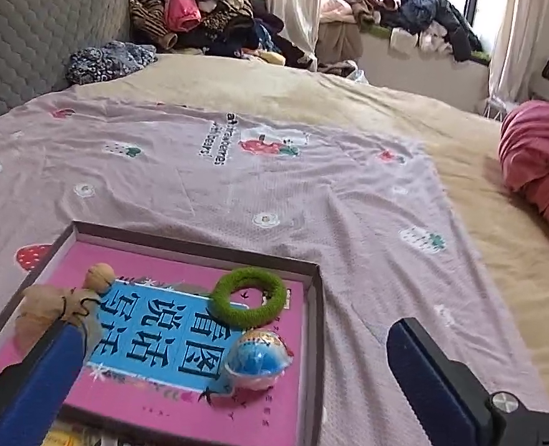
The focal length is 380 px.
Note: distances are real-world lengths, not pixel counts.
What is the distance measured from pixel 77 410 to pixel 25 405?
0.741 ft

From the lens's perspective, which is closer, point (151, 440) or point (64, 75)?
point (151, 440)

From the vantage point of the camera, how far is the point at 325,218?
1.803 feet

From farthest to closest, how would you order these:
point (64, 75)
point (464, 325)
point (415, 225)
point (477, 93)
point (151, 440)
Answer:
point (477, 93) > point (64, 75) > point (415, 225) > point (464, 325) > point (151, 440)

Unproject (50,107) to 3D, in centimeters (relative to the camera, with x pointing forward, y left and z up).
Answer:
(75.2, 51.8, 26.9)

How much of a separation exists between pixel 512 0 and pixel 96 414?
311.1cm

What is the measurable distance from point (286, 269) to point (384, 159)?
455 mm

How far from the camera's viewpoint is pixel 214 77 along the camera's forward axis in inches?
48.85

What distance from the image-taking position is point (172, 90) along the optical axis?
1042 millimetres

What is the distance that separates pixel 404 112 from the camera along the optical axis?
1230 mm

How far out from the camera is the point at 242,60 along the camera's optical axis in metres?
1.535

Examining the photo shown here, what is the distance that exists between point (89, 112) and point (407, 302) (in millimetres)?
749

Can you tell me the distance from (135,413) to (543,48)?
3.388m

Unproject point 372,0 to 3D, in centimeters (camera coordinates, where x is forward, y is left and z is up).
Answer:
(238.7, -74.8, 159.6)

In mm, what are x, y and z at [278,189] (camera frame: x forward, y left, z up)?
(596, -7, 52)

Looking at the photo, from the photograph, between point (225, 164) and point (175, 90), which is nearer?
point (225, 164)

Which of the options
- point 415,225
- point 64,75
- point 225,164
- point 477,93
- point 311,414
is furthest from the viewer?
point 477,93

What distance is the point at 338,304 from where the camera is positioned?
0.421 metres

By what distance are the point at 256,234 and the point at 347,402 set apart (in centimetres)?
25.2

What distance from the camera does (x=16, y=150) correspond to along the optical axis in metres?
0.583

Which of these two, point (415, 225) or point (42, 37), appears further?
point (42, 37)

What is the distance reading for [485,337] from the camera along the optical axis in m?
0.405

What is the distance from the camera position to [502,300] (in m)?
0.473
